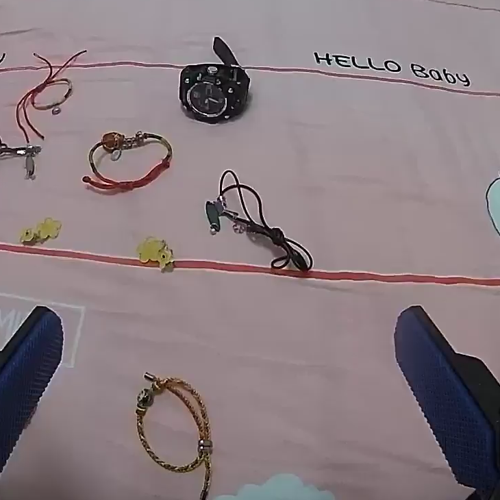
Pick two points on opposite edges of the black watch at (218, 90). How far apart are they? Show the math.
Actual size ≈ 6.3 cm
Endpoints: (193, 65), (240, 113)
Size in pixels = √((240 - 193)² + (113 - 65)²) = 67 px
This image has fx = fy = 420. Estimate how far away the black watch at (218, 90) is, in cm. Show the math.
Distance = focal length · actual size / size in pixels = 420 · 6.3 / 67 = 39.5 cm
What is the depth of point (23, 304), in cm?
27.9
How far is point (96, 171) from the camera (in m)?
0.34
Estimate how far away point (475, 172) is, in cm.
35.1
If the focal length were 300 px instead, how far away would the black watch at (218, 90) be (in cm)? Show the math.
Distance = focal length · actual size / size in pixels = 300 · 6.3 / 67 = 28.2 cm
